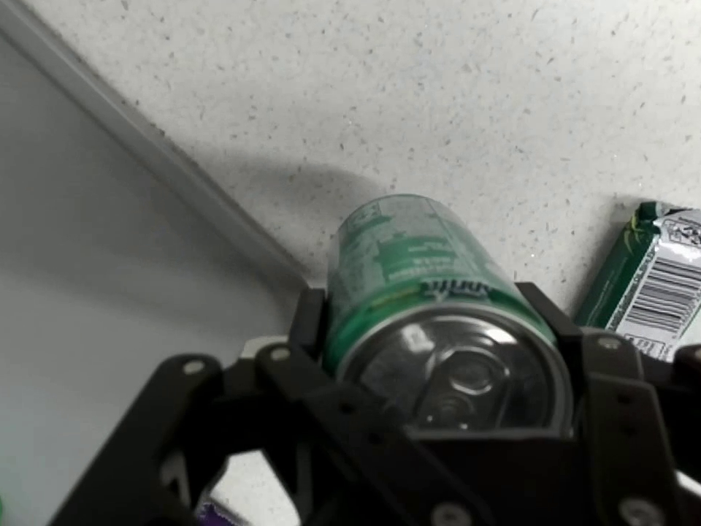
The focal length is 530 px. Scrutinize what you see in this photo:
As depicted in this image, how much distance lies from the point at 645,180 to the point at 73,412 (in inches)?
12.45

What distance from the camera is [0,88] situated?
21.8 centimetres

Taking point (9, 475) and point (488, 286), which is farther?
point (9, 475)

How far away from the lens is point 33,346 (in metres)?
0.276

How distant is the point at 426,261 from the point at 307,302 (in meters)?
0.038

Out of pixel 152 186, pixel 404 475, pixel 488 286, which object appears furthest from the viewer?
pixel 152 186

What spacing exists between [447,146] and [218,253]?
11.6cm

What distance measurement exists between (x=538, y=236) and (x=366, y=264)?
13.3 cm

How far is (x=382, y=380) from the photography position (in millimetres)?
131

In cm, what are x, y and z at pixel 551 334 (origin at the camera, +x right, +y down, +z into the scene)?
(4.9, 1.7, 13.3)

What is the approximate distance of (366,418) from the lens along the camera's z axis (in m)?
0.090

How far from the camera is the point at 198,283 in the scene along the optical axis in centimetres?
26.0

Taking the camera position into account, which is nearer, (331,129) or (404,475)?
(404,475)

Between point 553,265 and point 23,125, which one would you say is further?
point 553,265

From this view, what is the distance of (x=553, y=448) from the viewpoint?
0.093 metres

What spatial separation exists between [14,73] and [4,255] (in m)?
0.090

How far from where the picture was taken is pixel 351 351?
0.129m

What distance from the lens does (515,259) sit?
0.258 m

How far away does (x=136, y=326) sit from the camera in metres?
0.271

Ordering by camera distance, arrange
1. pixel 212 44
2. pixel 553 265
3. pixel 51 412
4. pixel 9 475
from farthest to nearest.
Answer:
1. pixel 9 475
2. pixel 51 412
3. pixel 553 265
4. pixel 212 44

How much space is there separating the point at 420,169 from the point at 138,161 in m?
0.126

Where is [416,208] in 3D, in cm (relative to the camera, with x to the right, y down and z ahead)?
(2.2, -1.8, 17.8)

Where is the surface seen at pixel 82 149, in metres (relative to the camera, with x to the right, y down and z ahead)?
(-0.120, -0.051, 0.230)
